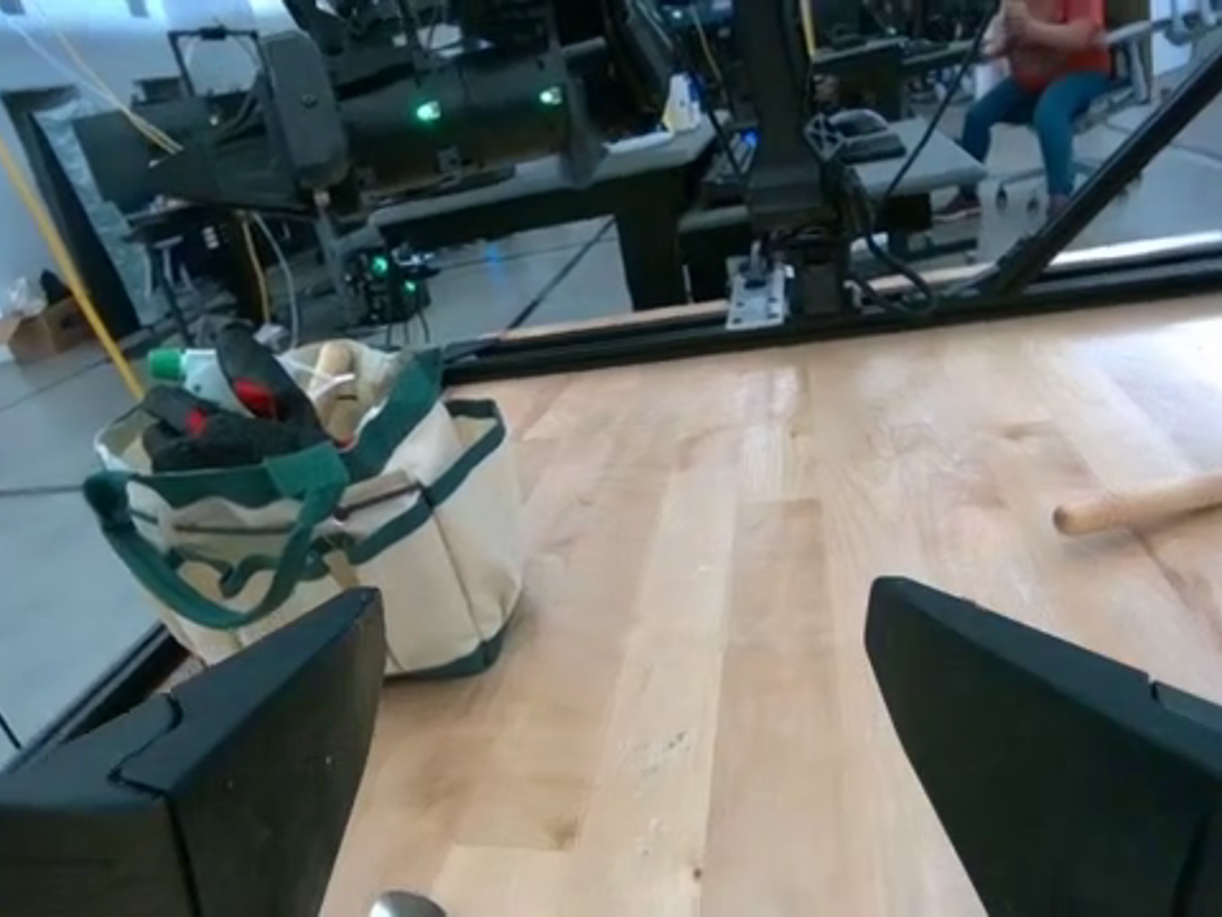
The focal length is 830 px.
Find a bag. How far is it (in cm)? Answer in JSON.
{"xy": [245, 543], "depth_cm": 32.3}
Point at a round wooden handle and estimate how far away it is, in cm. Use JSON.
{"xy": [1111, 510], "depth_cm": 38.0}
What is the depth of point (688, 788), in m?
0.31
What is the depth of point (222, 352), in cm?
37.5
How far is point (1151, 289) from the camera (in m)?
0.64
